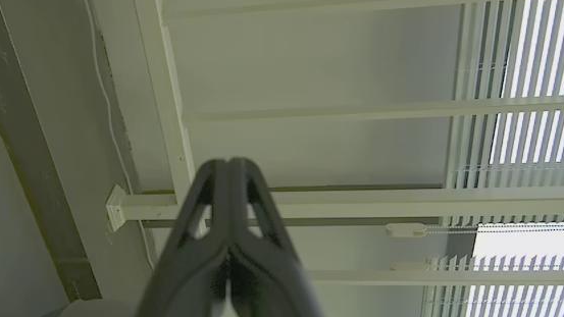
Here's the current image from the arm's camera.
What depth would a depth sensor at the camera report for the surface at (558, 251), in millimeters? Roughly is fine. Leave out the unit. 1128
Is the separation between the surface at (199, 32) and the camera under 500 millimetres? No
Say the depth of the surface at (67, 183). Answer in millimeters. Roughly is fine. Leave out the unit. 811
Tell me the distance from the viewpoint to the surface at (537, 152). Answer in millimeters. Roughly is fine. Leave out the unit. 1007
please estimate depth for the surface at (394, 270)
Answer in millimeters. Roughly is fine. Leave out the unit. 1122
